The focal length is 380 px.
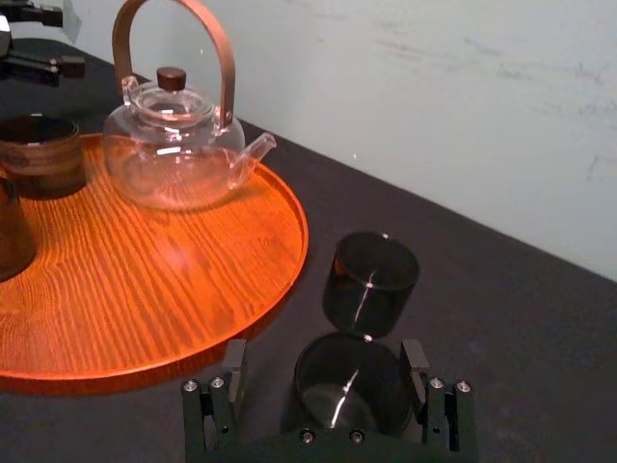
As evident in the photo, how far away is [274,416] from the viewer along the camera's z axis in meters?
0.242

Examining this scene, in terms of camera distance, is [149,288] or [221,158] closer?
[149,288]

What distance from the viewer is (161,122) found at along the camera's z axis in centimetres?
34.4

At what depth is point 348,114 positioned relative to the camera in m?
0.513

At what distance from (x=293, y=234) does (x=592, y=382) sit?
0.285 meters

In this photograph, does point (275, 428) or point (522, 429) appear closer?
point (275, 428)

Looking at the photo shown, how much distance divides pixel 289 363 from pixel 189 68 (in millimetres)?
542

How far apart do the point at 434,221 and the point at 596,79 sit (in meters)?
0.207

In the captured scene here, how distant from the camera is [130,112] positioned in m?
0.360

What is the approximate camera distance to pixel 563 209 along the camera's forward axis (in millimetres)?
435

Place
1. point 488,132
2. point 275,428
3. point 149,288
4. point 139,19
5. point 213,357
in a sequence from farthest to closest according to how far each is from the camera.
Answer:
point 139,19 > point 488,132 > point 149,288 > point 213,357 > point 275,428

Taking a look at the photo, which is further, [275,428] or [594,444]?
[594,444]

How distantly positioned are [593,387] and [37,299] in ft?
1.424

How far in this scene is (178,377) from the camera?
0.824ft

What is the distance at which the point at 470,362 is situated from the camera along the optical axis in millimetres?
301

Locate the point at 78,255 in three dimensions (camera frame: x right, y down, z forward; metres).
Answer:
(-0.195, 0.015, 0.317)

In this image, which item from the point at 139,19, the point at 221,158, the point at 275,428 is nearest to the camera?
the point at 275,428

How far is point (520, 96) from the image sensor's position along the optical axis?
0.403 m

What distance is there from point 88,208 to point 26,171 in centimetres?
5.8

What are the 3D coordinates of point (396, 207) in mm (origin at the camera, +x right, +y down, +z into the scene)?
(106, -36, 468)

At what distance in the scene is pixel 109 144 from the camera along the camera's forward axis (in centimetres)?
35.8

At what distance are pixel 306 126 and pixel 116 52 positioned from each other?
268 millimetres

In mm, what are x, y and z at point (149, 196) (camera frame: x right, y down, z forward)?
(-153, -39, 360)
